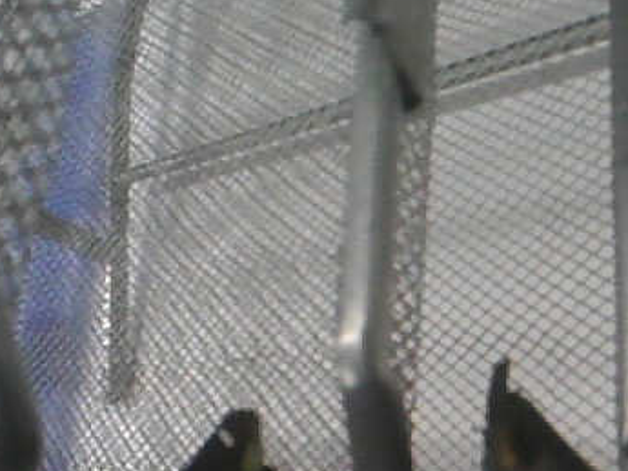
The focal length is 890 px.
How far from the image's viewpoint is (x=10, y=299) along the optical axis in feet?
0.264

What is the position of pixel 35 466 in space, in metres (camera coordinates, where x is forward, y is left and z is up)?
(0.083, 0.025, -0.021)

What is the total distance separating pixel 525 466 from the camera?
0.303 feet

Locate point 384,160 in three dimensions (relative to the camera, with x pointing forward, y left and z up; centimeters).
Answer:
(10.2, -0.8, 0.9)

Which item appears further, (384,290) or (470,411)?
(470,411)

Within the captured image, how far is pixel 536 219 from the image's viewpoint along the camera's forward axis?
0.788 feet

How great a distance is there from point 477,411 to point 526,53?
0.101 m

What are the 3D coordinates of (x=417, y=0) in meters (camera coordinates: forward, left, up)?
(0.107, -0.012, 0.028)

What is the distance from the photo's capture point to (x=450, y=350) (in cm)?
25.2

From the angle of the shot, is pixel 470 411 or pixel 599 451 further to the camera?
pixel 470 411

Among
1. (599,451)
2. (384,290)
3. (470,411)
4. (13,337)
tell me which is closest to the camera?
(13,337)

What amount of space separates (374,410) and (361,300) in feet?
0.039

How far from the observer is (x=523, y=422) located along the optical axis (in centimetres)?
10.2

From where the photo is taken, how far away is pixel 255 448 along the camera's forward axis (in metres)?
0.101

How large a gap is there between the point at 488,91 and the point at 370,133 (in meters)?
0.167

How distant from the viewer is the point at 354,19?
0.106 meters

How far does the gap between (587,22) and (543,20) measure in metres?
0.014

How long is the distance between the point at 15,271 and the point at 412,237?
4.6 cm

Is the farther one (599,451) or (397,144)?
(599,451)

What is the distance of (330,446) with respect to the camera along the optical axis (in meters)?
0.279

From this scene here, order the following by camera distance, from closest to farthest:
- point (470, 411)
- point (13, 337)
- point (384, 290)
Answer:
1. point (13, 337)
2. point (384, 290)
3. point (470, 411)

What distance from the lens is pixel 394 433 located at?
0.098 meters
